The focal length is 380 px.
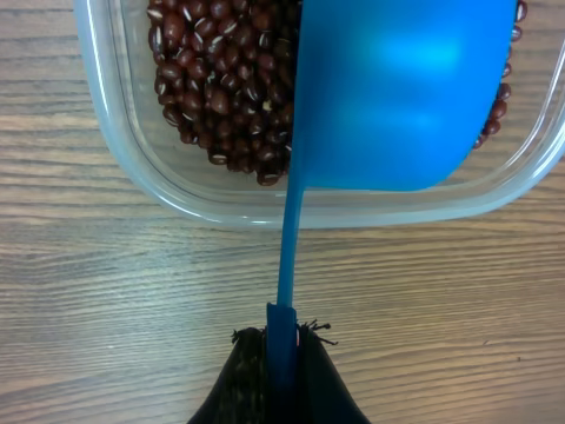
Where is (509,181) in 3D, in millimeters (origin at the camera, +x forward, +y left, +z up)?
(225, -136, 18)

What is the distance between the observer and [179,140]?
187 millimetres

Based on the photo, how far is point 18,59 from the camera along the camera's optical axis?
162 millimetres

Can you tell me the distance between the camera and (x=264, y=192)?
20.6 cm

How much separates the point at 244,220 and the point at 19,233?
11.4 centimetres

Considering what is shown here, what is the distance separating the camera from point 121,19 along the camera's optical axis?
161 millimetres

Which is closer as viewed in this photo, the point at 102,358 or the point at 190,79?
the point at 190,79

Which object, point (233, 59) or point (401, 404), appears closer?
point (233, 59)

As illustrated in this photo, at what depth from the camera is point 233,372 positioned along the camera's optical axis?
6.9 centimetres

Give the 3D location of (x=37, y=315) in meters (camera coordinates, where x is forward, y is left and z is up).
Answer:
(0.219, 0.140, -0.059)

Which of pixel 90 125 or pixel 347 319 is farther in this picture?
pixel 347 319

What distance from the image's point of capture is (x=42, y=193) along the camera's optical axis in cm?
18.9

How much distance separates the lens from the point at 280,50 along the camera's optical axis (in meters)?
0.158

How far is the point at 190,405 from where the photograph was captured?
271 mm

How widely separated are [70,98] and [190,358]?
0.559 ft

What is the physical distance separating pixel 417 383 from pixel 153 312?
210 millimetres

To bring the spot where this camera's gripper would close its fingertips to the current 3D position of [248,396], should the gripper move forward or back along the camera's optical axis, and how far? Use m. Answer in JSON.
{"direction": "back", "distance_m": 0.033}

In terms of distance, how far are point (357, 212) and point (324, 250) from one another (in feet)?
0.101

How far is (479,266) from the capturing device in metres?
0.253

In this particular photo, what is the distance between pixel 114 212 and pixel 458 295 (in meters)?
0.226

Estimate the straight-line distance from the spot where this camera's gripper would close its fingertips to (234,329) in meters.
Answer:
0.159

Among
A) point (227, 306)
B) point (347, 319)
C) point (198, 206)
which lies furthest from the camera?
point (347, 319)

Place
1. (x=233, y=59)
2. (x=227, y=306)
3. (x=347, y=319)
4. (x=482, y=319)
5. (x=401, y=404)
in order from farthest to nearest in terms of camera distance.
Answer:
(x=401, y=404) > (x=482, y=319) > (x=347, y=319) > (x=227, y=306) > (x=233, y=59)

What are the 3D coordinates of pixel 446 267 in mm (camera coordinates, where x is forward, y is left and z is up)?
(250, -109, -37)

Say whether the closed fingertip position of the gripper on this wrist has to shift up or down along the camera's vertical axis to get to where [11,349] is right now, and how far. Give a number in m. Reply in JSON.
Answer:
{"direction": "down", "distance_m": 0.046}

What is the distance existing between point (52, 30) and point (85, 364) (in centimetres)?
19.1

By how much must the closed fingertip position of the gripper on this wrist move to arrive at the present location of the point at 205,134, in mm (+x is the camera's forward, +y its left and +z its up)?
(78, 37, 69)
